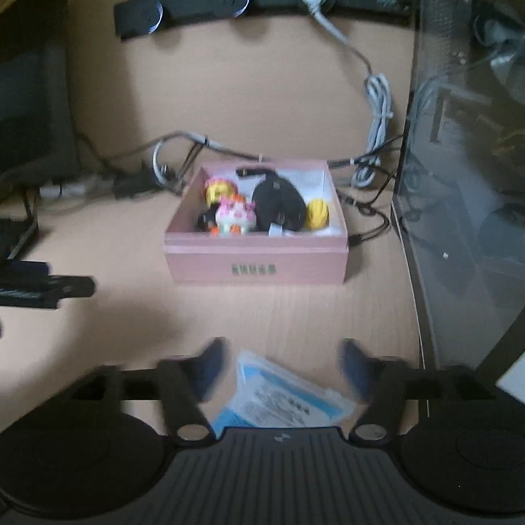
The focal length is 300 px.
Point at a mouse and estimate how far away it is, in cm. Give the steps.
Position in the image: (278, 201)
Opposite edges: (254, 202), (305, 202)
Size in the image = 305 - 254 = 51 px
Real size ~ 6.3 cm
Depth = focal length * real size / size in the image = 300 * 6.3 / 51 = 37.1 cm
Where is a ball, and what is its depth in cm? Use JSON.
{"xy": [317, 213], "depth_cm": 39.3}
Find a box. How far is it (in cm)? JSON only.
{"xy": [255, 263], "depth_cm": 30.9}
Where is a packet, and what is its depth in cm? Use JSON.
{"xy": [282, 396], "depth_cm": 23.4}
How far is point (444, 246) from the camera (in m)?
0.23
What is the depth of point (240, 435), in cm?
5.5
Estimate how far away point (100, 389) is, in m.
0.07
